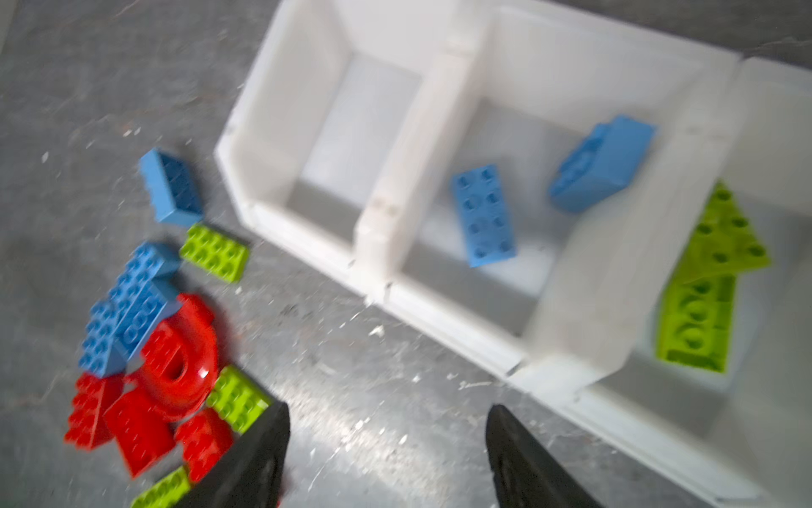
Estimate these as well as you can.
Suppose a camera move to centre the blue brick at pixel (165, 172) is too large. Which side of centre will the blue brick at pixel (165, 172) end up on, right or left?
right
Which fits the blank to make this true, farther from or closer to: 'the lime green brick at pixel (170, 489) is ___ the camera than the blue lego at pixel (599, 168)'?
farther from
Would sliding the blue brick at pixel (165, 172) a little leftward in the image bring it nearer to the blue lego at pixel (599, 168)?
no
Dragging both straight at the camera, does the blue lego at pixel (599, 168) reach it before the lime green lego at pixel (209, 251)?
yes
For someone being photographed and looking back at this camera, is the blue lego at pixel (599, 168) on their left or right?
left
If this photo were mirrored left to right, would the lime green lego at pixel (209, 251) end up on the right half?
yes
